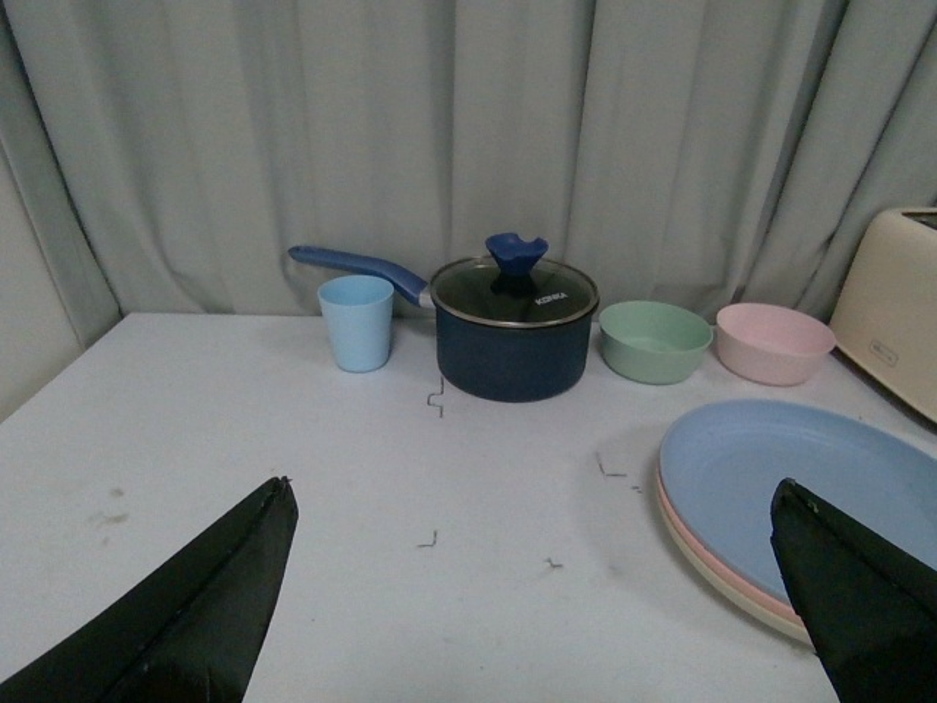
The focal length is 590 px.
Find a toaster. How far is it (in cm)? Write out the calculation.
Position in the image: (883, 322)
Endpoints: (883, 211), (883, 385)
Span in the image = 385 - 211 = 174 px
True span: about 18.2 cm
Distance from the camera = focal length * true span / span in the image = 590 * 18.2 / 174 = 61.7 cm
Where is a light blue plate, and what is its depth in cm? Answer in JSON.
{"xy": [726, 453], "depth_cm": 49.0}
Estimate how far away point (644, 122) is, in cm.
55.9
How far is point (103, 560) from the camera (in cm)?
40.7
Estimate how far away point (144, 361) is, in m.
0.627
